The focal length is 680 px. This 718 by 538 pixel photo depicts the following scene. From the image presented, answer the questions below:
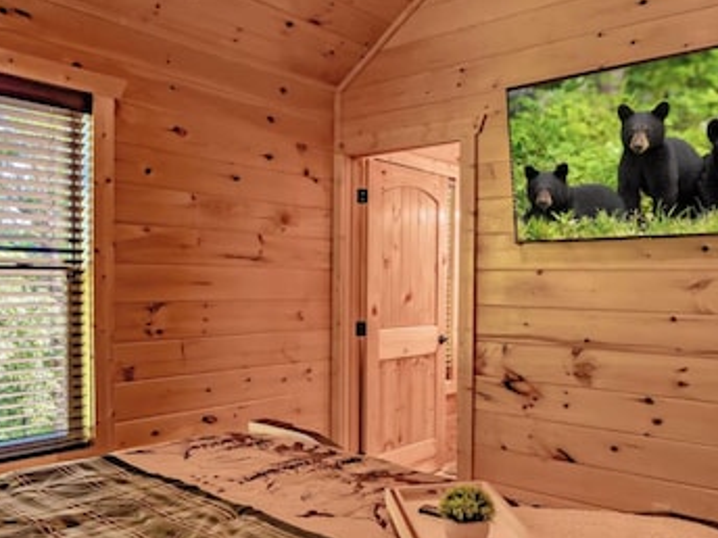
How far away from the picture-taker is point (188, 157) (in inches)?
135

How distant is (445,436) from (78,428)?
261 cm

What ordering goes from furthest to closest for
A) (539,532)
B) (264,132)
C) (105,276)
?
(264,132), (105,276), (539,532)

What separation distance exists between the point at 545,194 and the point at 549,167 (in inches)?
4.6

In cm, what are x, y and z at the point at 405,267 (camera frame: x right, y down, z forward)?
(31, 0, 432)

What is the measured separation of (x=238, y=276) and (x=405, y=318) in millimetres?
1202

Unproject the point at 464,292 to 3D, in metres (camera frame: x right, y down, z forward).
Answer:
(0.53, 0.12, 3.34)

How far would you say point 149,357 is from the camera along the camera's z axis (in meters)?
3.22

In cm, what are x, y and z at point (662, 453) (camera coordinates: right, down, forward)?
(123, 75, 259)

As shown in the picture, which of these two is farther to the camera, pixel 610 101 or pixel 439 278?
pixel 439 278

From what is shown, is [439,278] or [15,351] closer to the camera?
[15,351]

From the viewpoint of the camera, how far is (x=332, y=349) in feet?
13.2

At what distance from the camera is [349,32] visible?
3.74 m

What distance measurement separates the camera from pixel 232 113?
3.61 m

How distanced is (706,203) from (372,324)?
83.4 inches

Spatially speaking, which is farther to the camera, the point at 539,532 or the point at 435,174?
the point at 435,174

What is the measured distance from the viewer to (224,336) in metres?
3.52

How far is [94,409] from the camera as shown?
303 centimetres

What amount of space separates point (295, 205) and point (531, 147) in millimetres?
1435

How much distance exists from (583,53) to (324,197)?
168 centimetres

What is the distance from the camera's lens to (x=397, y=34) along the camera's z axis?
3.76 metres

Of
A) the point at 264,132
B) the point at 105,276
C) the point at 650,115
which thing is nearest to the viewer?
the point at 650,115

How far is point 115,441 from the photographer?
308cm
